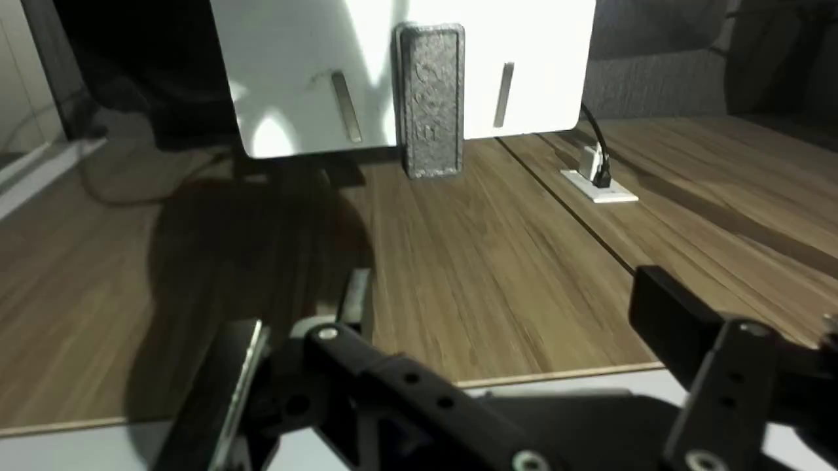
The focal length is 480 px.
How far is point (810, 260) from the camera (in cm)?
67.0
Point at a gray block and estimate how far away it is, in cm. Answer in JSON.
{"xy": [431, 101], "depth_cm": 39.2}
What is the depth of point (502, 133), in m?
0.433
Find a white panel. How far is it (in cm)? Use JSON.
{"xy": [288, 72], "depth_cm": 39.0}
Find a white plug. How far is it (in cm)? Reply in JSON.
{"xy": [588, 161], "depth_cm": 87.7}
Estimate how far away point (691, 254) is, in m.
0.679
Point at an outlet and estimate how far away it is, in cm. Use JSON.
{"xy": [615, 194], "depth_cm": 83.8}
